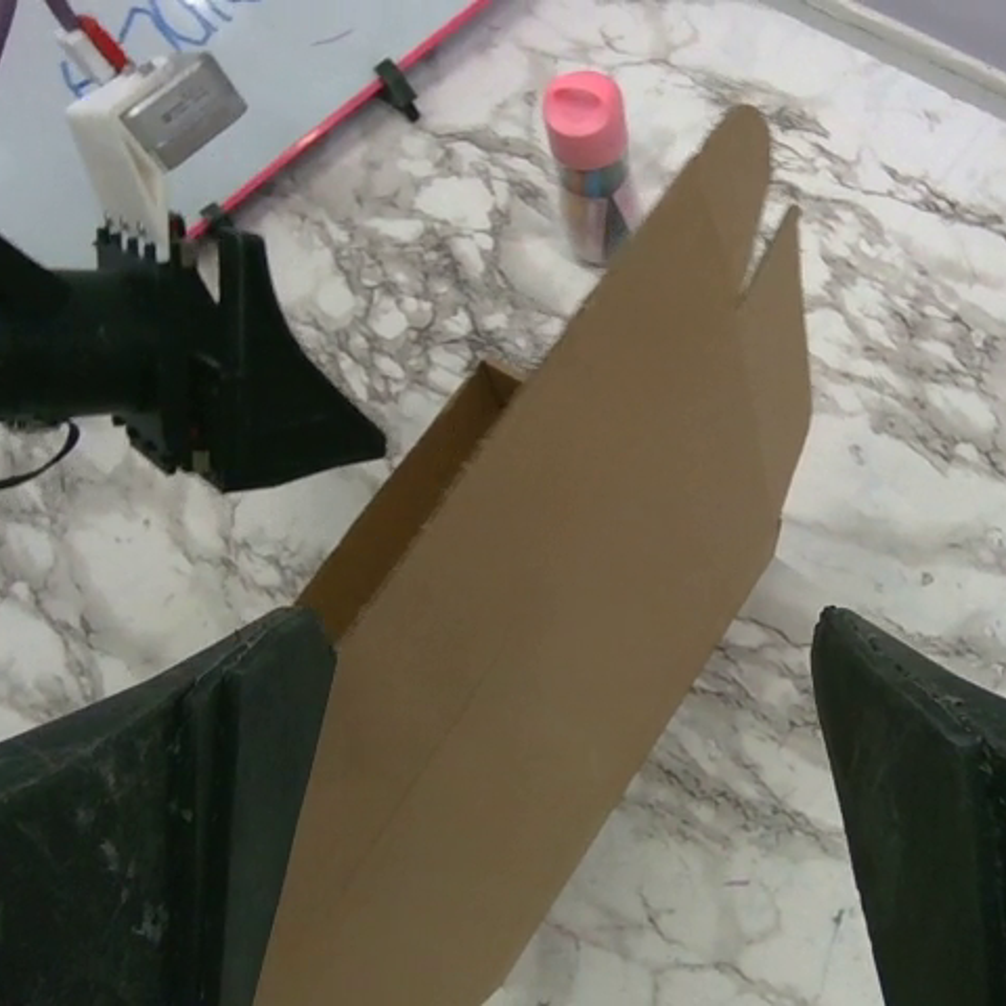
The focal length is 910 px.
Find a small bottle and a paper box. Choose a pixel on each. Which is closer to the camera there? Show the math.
Small bottle: pixel (583, 99), depth ≈ 45.9 cm
Paper box: pixel (529, 592), depth ≈ 26.5 cm
Compare the depths: 26.5 < 45.9
Closer to the camera: paper box
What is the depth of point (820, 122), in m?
0.592
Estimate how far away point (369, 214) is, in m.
0.609
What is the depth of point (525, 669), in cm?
28.4
